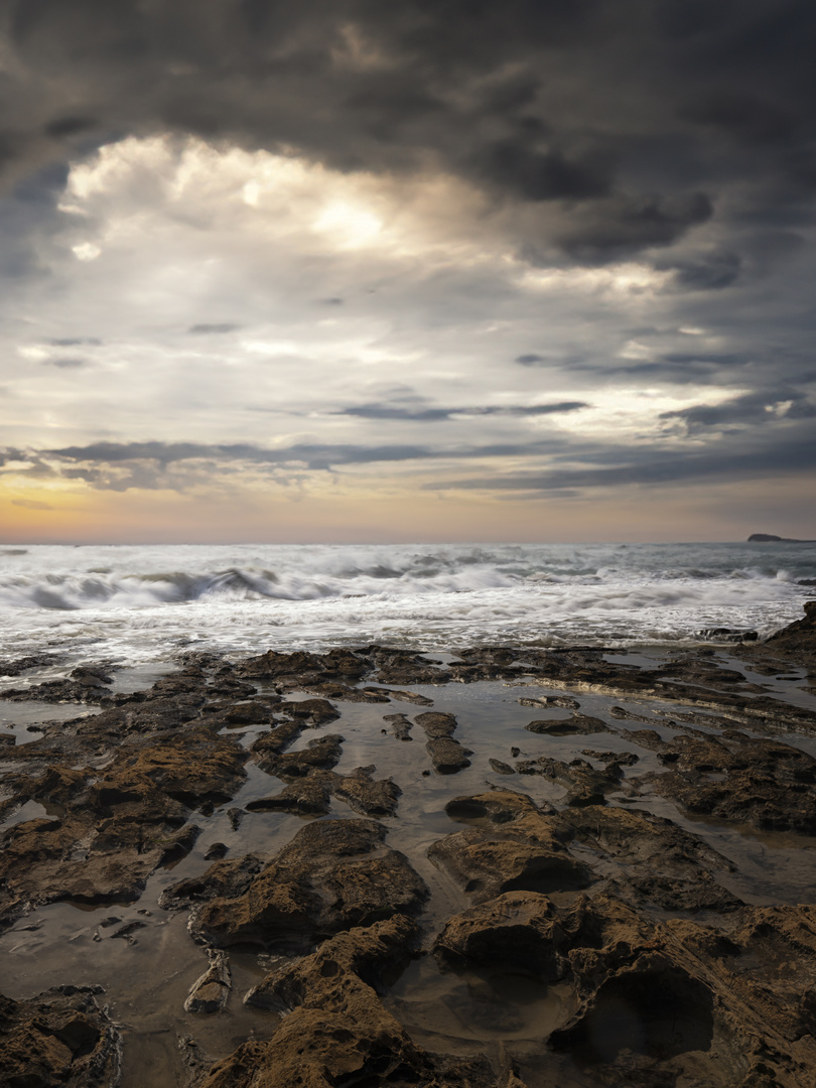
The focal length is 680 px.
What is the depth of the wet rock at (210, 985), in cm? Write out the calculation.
Edges: (224, 950), (198, 1013)
Physical size ≈ 30.0 cm
Size in the image = sqrt((224 - 198)^2 + (1013 - 950)^2) = 68 px
Distance = focal length * physical size / size in the image = 680 * 30.0 / 68 = 300.0 cm
